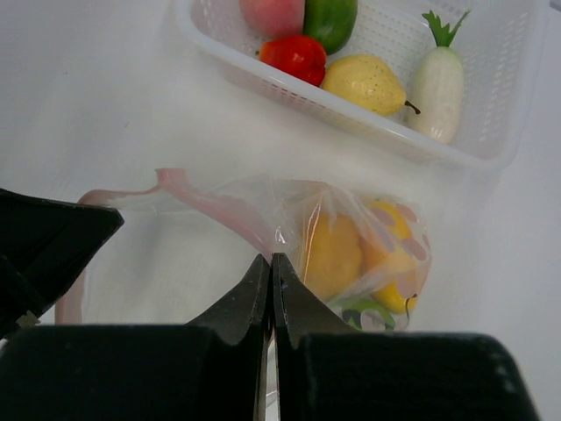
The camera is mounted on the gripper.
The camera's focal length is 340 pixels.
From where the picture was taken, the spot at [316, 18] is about 15.0 in away.
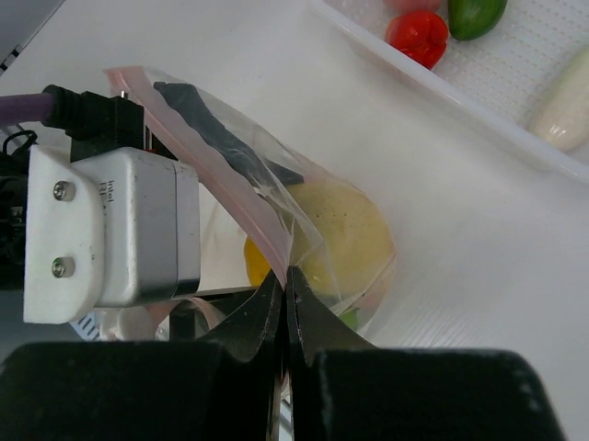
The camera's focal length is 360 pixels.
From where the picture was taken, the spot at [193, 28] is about 19.8 in away.
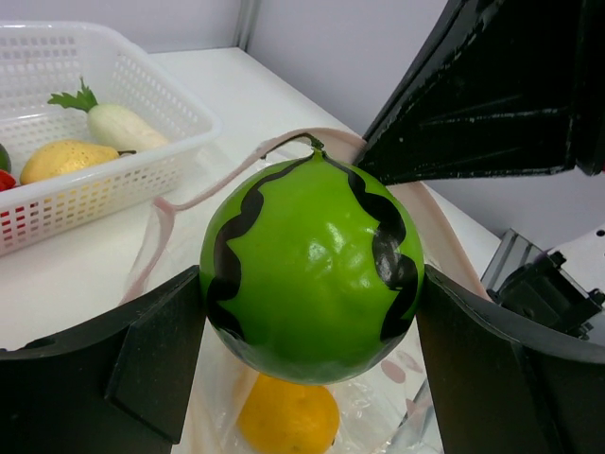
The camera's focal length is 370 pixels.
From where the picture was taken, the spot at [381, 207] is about 4.6 in away.
